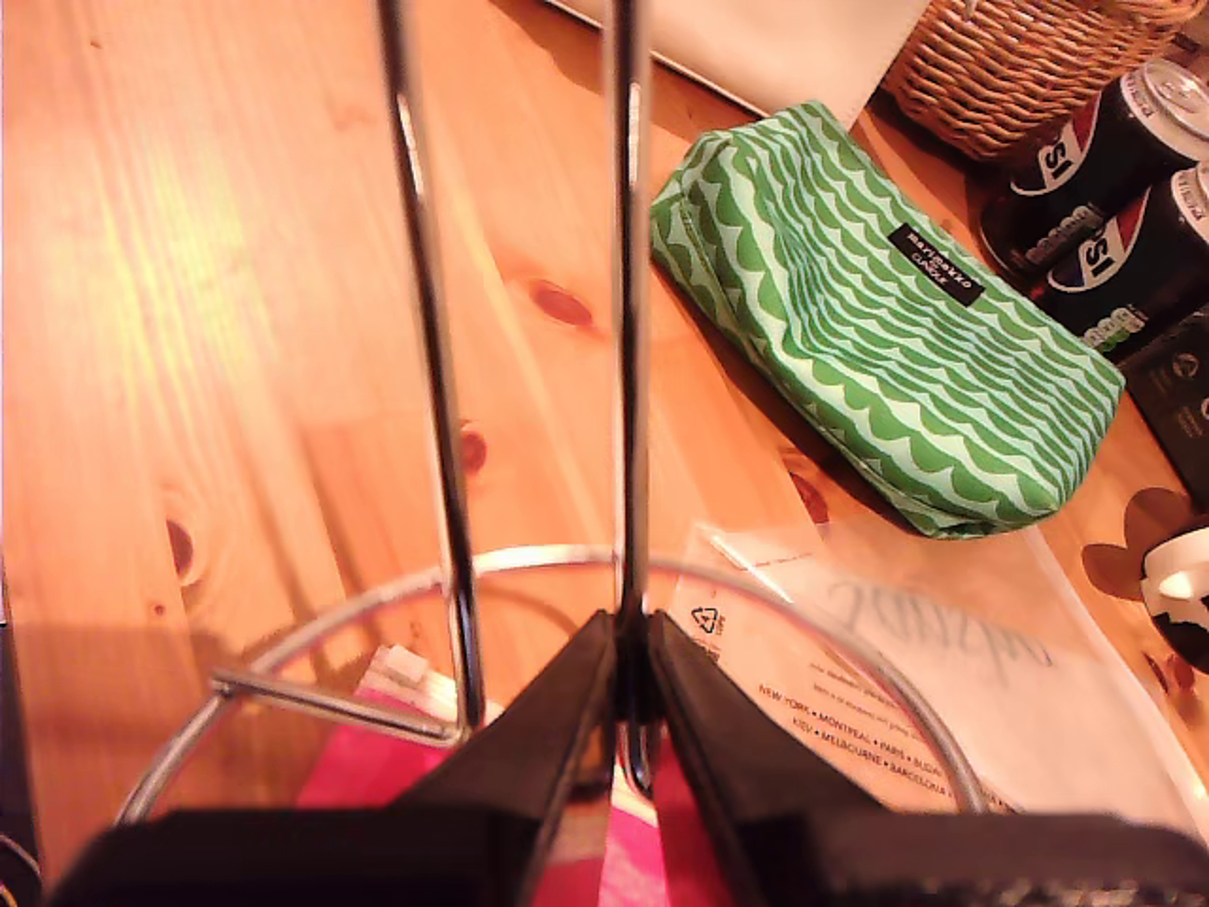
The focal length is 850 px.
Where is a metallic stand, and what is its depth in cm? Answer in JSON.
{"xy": [934, 732], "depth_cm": 32.2}
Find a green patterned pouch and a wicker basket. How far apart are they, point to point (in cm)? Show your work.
Green patterned pouch: pixel (954, 395), depth ≈ 35.2 cm
Wicker basket: pixel (985, 80), depth ≈ 46.6 cm
Offset in the image plane ≈ 18.9 cm
Depth offset = 46.6 - 35.2 = 11.4 cm
Straight-line distance = √(offset in the image plane² + depth offset²) = √(18.9² + 11.4²) = 22.1 cm
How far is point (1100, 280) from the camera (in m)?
0.410
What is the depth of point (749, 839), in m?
0.070
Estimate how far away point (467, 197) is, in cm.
36.7
